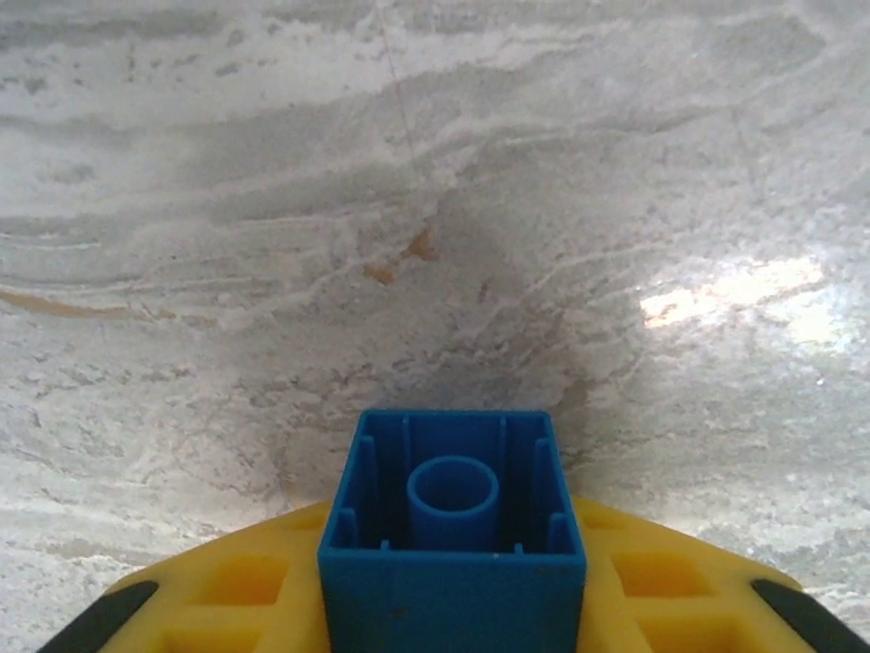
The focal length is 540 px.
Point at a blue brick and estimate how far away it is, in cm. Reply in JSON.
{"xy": [453, 524], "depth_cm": 7.3}
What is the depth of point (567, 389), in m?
0.087
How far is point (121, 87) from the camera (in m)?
0.073
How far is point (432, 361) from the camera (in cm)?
8.7
